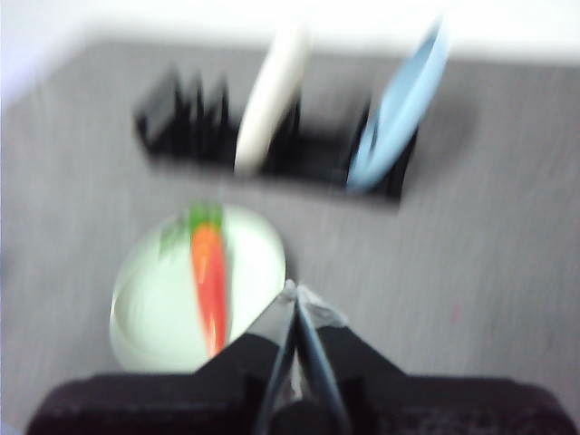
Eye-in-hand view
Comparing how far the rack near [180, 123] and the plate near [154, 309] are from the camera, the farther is the rack.
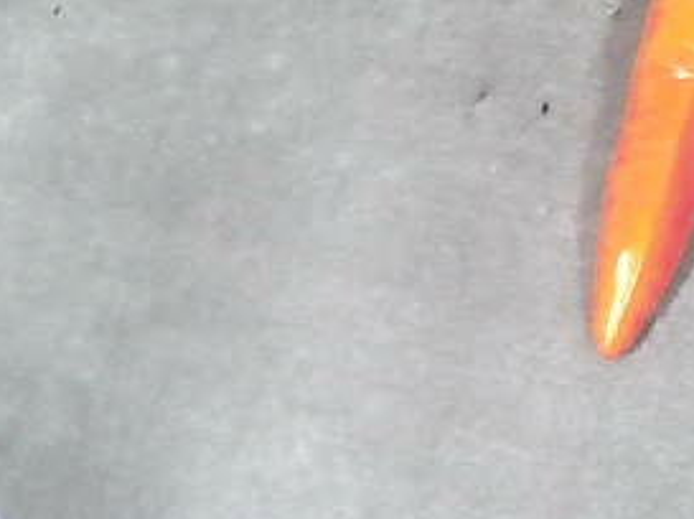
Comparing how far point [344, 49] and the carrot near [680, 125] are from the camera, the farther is point [344, 49].
